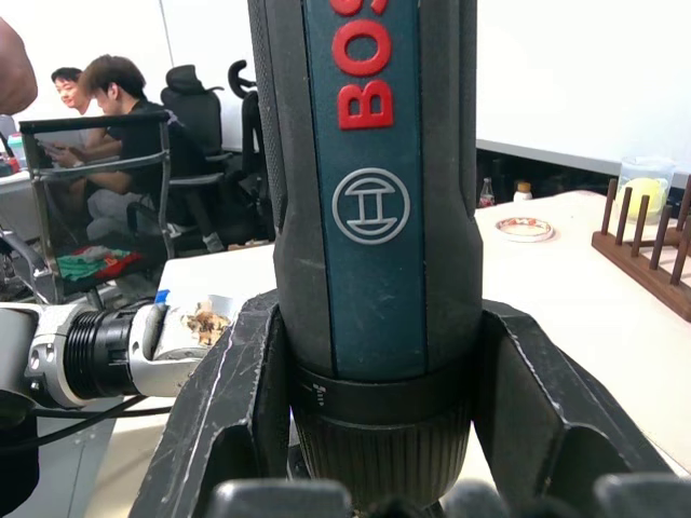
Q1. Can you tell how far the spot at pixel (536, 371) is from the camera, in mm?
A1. 62

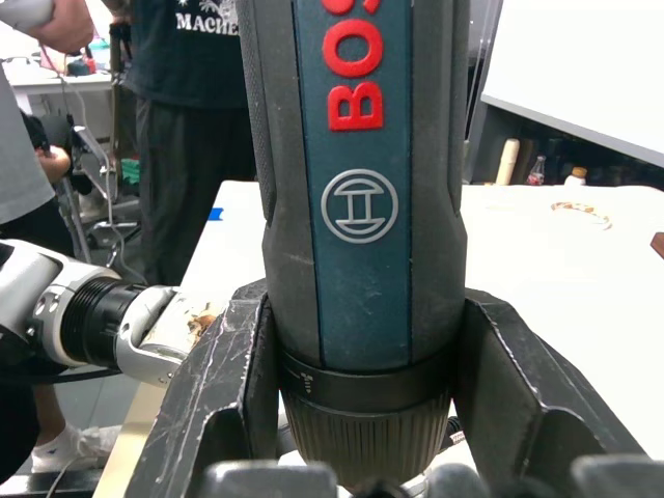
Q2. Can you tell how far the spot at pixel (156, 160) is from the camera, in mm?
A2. 873

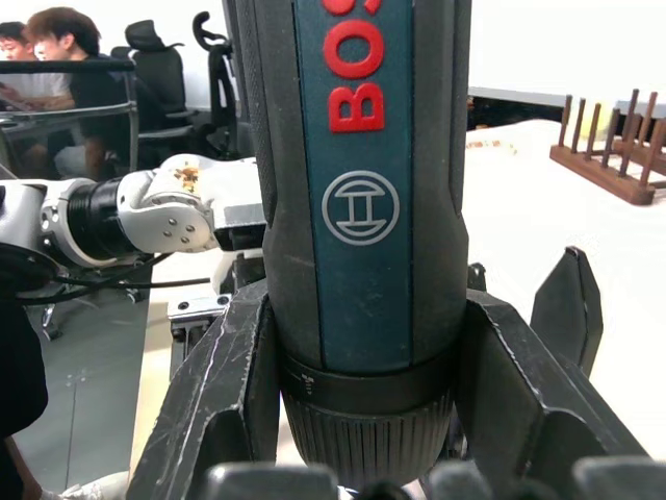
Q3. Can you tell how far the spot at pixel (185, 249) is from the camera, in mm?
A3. 285

